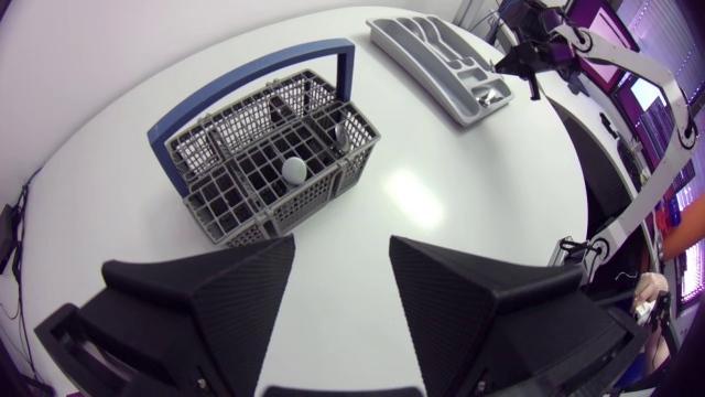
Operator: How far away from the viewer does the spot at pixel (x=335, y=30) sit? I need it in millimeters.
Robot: Approximately 587 millimeters
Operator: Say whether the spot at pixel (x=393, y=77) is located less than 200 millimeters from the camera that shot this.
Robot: No
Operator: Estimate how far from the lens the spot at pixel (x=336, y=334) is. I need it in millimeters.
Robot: Approximately 284 millimeters
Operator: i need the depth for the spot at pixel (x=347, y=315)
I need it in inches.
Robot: Approximately 11.7 inches
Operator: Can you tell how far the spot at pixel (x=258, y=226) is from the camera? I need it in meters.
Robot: Approximately 0.247 meters
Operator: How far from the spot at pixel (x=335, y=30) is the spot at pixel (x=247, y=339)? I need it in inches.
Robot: Approximately 27.3 inches
